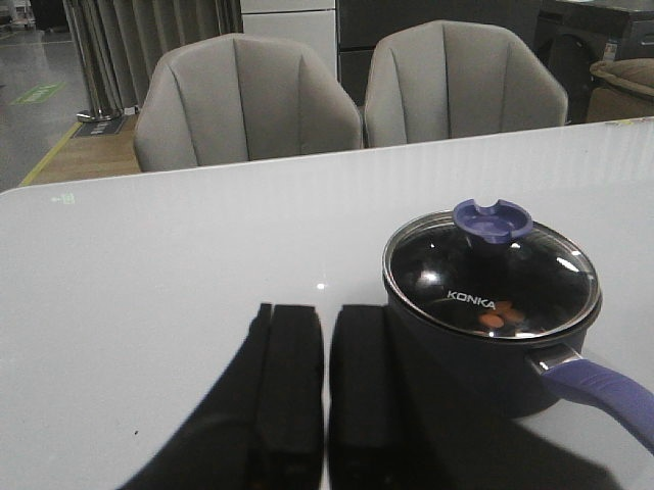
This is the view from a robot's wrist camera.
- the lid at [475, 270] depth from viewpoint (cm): 40
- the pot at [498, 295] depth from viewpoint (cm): 38
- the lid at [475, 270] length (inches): 7
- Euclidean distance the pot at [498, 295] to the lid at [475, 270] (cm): 3
